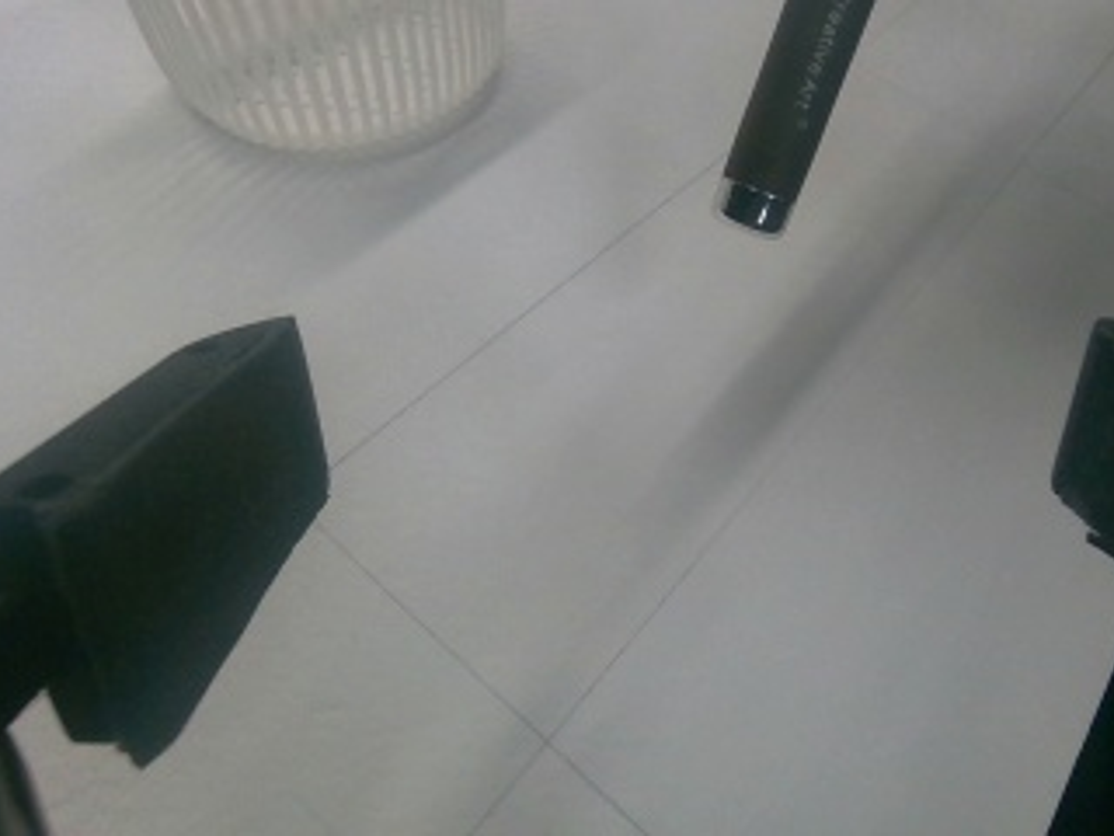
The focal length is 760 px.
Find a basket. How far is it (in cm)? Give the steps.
Position in the image: (322, 67)
Edge pixels: (168, 78), (492, 78)
Size in pixels = 492 - 168 = 324 px
Physical size: about 10.9 cm
Distance from the camera = focal length * physical size / size in pixels = 760 * 10.9 / 324 = 25.6 cm
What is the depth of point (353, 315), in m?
0.237
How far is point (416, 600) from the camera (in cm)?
19.4
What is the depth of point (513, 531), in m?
0.207
